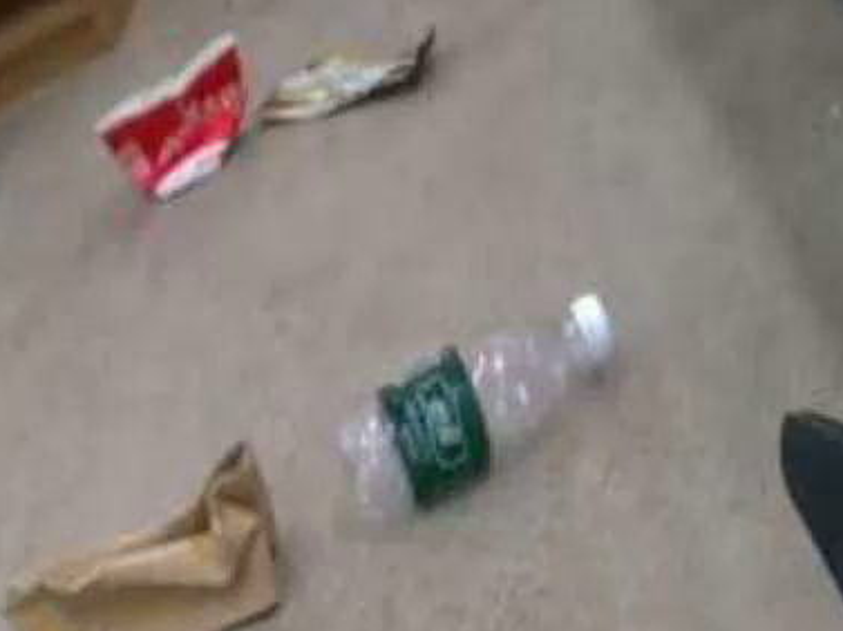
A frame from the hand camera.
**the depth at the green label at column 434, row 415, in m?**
0.646 m

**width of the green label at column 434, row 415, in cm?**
5.1 cm

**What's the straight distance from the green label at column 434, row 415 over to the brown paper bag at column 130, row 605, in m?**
0.206 m

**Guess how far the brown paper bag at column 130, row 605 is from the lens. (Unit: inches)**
26.7 in

